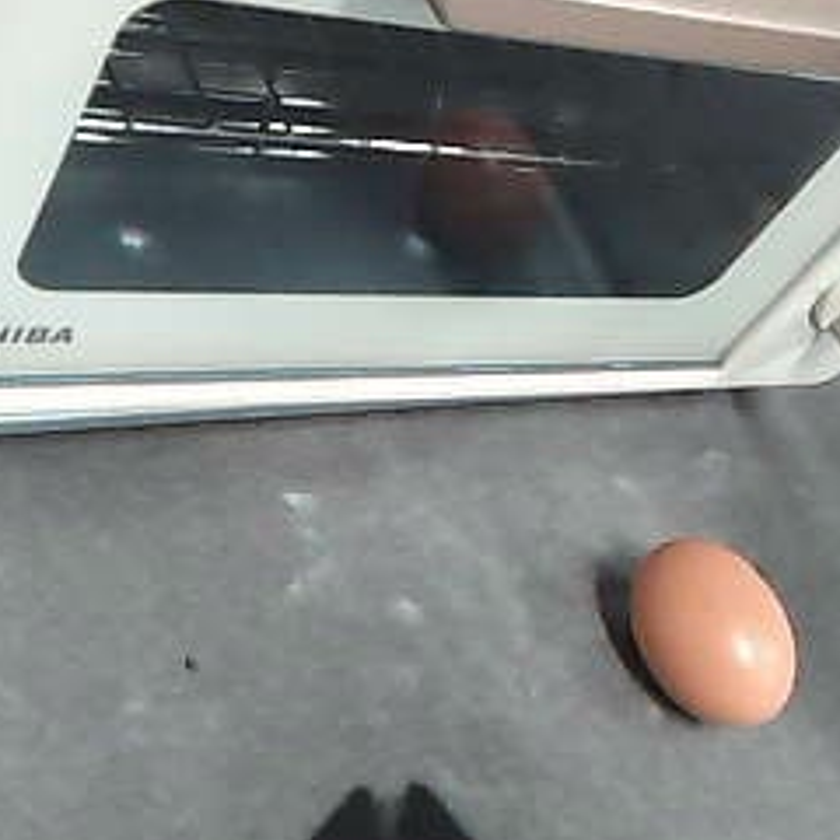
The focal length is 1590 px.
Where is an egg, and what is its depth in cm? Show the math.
Position in the image: (712, 635)
Opposite edges: (668, 543), (758, 721)
Span in the image = sqrt((758 - 668)^2 + (721 - 543)^2) = 199 px
Actual span: about 5.9 cm
Distance = focal length * actual span / span in the image = 1590 * 5.9 / 199 = 47.1 cm
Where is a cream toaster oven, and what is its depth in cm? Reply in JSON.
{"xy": [215, 15], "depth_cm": 31.1}
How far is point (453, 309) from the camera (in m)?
0.444
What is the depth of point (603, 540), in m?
0.510
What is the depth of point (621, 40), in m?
0.316
